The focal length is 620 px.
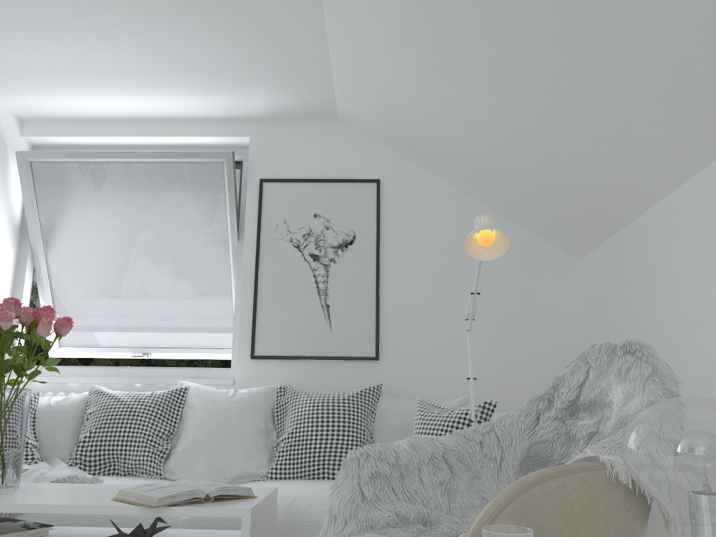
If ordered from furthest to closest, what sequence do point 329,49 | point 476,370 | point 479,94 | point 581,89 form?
point 476,370
point 329,49
point 479,94
point 581,89

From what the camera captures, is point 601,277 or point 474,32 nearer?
point 474,32

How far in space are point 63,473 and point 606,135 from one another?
8.33 feet

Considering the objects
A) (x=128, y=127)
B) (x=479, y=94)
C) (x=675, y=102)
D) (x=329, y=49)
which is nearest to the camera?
(x=675, y=102)

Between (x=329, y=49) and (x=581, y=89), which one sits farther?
(x=329, y=49)

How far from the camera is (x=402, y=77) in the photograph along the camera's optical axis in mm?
2869

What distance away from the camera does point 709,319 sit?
7.09 feet

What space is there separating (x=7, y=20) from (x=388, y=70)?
1.76 m

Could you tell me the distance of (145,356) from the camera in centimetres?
400

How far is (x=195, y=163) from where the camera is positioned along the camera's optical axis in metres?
3.68

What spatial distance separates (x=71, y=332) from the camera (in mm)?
4036

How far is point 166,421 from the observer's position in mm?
2984

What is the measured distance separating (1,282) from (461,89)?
2858 mm

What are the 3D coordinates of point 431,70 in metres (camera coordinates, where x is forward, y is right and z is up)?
(2.67, 0.31, 0.85)

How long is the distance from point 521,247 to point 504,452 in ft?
6.60

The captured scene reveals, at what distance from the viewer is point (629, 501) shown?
49.3 inches

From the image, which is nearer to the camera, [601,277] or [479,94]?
[479,94]

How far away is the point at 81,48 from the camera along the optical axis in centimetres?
306

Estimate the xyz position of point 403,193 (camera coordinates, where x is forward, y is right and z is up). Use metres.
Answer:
(3.68, 0.27, 0.45)

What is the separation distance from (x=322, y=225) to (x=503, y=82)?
1512 millimetres

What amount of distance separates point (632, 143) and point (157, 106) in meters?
2.62

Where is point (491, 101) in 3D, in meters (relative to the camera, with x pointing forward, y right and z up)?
(2.61, 0.56, 0.70)

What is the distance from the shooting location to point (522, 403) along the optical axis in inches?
134
